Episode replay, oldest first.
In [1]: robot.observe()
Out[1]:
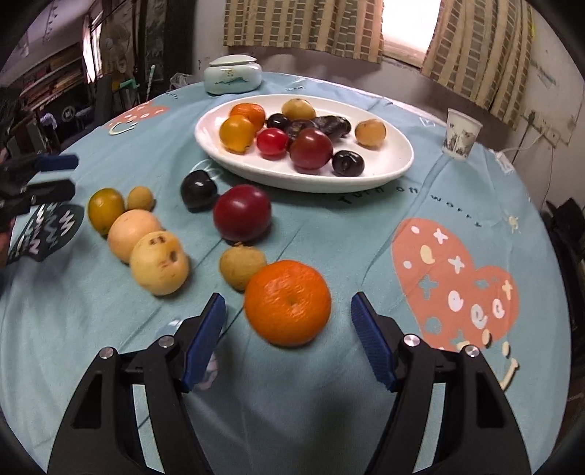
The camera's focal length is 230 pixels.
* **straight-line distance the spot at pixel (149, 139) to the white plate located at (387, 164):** 325 millimeters
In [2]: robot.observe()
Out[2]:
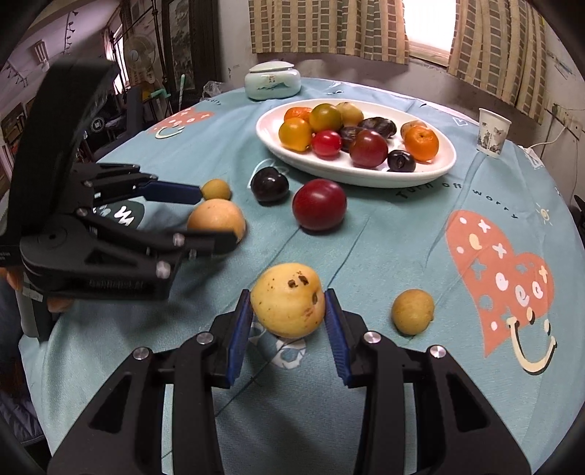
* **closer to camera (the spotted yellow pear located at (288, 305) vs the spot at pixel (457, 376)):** the spot at pixel (457, 376)
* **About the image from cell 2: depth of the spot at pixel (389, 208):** 182 millimeters
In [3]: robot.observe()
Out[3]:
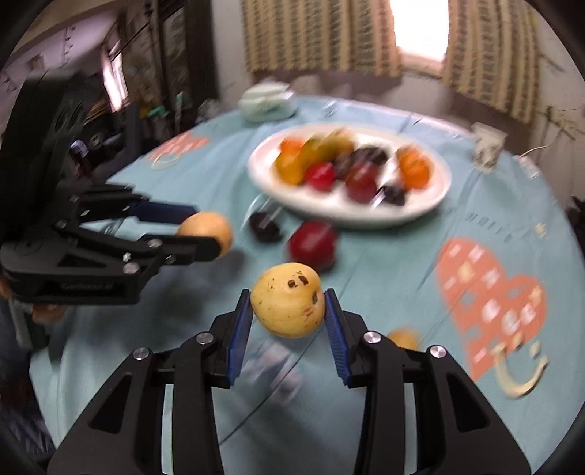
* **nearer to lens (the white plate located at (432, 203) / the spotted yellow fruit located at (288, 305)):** the spotted yellow fruit
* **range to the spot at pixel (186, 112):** 1377 millimeters
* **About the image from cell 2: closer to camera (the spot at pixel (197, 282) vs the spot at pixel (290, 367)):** the spot at pixel (290, 367)
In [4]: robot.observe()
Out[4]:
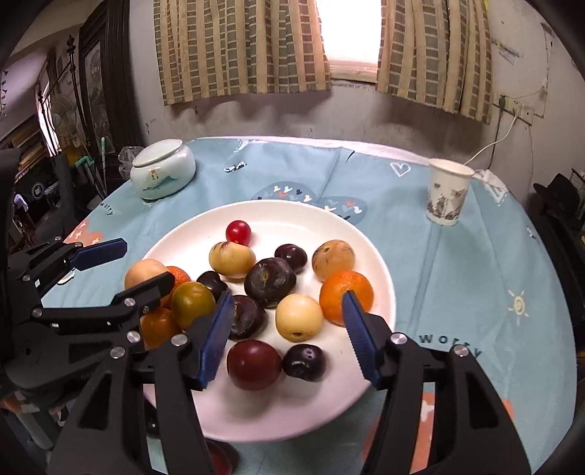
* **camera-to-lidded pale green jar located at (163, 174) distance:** 335 millimeters
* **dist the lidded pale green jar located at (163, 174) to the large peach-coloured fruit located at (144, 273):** 255 millimeters
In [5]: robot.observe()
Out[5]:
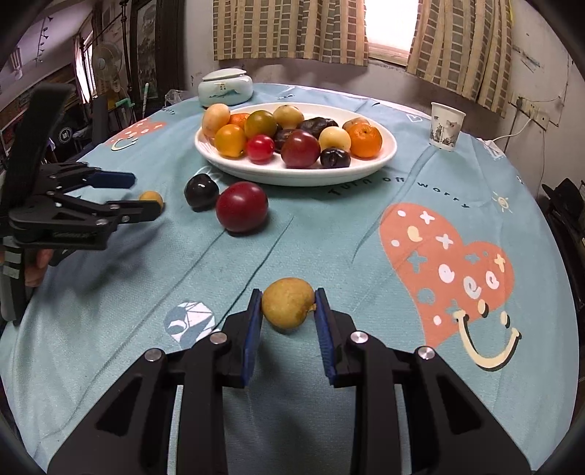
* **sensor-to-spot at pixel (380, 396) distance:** 47 millimeters
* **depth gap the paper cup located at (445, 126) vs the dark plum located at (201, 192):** 106 millimeters
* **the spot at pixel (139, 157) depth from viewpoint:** 278 millimeters
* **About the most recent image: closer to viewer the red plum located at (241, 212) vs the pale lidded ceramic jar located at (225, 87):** the red plum
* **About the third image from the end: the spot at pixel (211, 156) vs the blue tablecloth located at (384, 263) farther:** the spot at pixel (211, 156)
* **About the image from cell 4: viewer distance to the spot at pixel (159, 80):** 917 millimeters
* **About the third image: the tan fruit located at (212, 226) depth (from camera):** 151 millimeters
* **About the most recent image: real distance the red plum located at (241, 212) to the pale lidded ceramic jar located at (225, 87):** 412 millimeters
